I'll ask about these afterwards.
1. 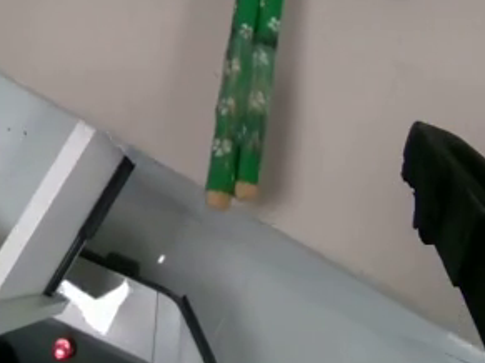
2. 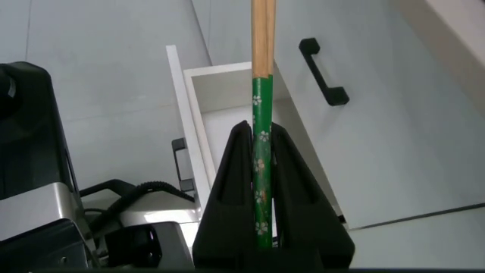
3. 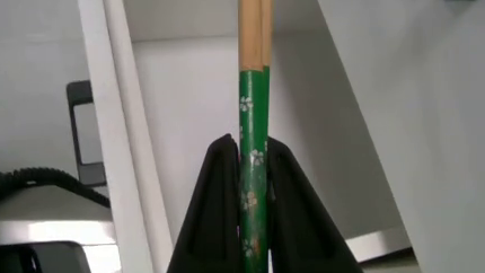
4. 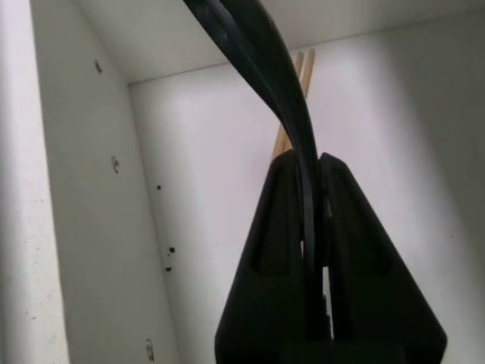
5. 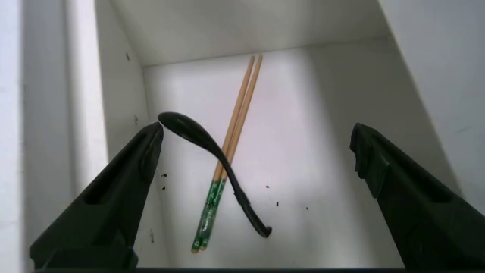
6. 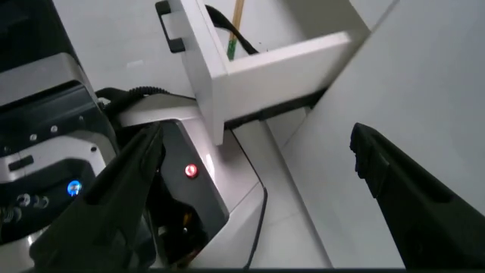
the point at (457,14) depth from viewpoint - 0.191 meters
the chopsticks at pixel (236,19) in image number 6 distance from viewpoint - 0.467 meters
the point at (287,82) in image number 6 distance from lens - 0.385 meters
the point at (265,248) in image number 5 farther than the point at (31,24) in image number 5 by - 0.130 meters
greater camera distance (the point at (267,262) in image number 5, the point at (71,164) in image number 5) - The point at (267,262) in image number 5
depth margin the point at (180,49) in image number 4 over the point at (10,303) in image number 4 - 0.142 meters
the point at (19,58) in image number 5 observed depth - 0.107 meters
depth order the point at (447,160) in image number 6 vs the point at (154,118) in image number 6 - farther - The point at (154,118) in image number 6
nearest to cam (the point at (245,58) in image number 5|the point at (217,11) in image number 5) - The point at (217,11) in image number 5
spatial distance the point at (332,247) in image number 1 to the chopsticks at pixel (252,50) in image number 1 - 0.057 meters
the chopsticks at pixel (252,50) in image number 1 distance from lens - 0.145 meters
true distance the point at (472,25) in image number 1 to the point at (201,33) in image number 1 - 0.077 meters
